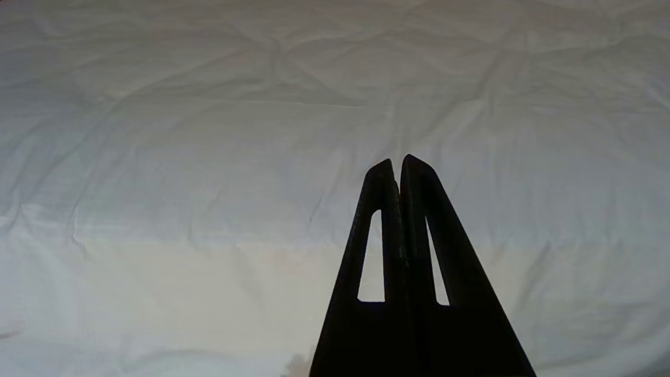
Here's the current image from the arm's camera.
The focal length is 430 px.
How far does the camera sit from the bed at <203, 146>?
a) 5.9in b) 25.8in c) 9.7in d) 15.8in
d) 15.8in
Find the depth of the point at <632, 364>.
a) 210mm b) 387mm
b) 387mm
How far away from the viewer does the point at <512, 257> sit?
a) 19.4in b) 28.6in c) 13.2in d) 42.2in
c) 13.2in
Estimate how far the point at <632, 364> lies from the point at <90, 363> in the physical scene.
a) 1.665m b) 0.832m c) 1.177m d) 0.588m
d) 0.588m
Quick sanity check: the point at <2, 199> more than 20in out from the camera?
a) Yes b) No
b) No
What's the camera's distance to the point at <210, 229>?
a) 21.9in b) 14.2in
b) 14.2in
